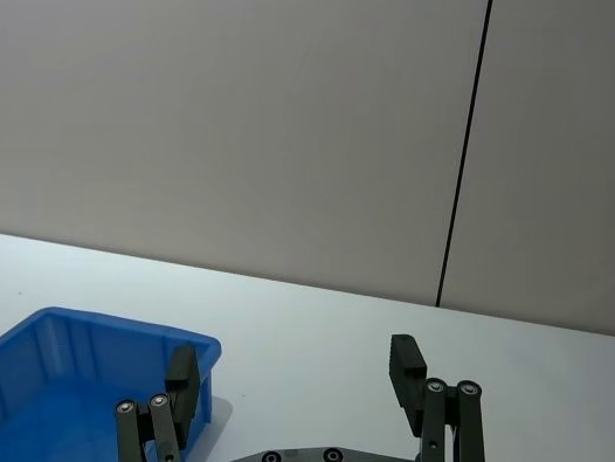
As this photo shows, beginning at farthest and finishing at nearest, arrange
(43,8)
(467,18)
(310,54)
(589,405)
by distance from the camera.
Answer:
(43,8), (310,54), (467,18), (589,405)

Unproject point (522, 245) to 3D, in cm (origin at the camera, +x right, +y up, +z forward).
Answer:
(24.0, -1.6, 52.8)

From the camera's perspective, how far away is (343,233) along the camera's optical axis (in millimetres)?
579

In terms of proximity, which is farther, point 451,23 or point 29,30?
point 29,30

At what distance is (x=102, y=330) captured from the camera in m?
0.390

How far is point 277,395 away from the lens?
1.375 ft

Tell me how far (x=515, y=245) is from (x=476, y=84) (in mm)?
183

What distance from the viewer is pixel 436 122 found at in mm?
504

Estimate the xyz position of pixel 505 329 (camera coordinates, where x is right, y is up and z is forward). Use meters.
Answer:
(0.226, -0.113, 0.537)

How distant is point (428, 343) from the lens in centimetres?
50.5

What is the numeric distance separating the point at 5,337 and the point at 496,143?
1.643 feet

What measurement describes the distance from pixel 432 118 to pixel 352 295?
0.236 m

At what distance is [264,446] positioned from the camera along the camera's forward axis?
36.7cm

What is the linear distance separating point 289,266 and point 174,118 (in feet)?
0.792

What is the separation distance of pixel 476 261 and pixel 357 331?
0.164m

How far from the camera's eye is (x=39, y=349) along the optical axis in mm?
394

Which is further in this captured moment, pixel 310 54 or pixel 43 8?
pixel 43 8

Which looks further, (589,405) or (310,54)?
(310,54)

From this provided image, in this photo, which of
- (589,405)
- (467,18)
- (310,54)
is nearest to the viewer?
(589,405)

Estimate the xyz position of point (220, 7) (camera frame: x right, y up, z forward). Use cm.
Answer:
(-9.9, 25.3, 51.6)

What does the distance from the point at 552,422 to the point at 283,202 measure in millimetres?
362

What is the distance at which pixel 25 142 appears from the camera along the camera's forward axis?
646mm

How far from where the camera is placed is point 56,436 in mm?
356
